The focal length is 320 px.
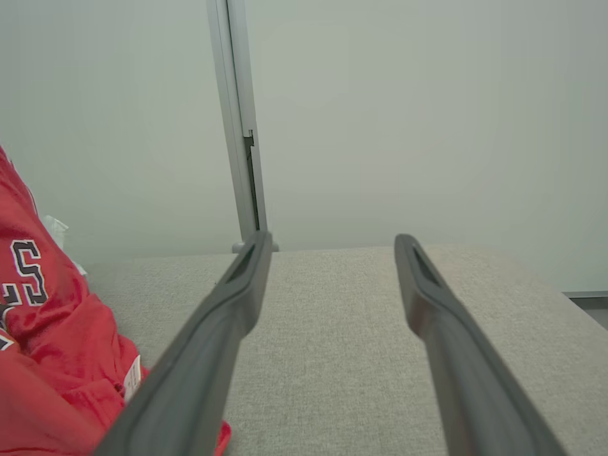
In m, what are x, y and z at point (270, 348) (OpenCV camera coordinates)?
(-0.029, 0.106, 0.278)

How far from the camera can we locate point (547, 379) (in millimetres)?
227

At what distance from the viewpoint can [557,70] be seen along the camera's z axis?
0.552 meters

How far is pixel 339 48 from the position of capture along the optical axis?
0.576m

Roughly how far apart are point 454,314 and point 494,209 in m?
0.734

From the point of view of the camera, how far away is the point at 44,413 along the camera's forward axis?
182 mm

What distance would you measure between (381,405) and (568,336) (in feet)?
0.665

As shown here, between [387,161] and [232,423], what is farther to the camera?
[387,161]

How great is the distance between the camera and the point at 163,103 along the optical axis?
638mm

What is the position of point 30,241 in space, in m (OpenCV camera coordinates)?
(-0.249, 0.012, 0.303)

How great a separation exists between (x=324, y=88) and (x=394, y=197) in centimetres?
27.4

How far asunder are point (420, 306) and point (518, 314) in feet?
0.973

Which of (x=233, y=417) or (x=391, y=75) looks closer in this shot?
(x=233, y=417)

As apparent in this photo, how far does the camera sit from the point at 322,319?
310mm

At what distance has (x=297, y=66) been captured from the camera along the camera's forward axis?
0.595 meters

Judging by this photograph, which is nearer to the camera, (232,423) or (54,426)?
(54,426)

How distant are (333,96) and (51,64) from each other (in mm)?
539

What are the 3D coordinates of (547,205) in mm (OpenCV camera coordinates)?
(567, -52, 665)

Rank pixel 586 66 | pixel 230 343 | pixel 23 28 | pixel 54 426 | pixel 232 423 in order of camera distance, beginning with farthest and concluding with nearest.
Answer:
pixel 23 28, pixel 586 66, pixel 232 423, pixel 54 426, pixel 230 343

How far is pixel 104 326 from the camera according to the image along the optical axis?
0.274 m

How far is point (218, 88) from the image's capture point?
0.623 metres

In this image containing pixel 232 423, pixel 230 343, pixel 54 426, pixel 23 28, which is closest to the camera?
pixel 230 343

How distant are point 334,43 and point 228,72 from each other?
21.1 cm
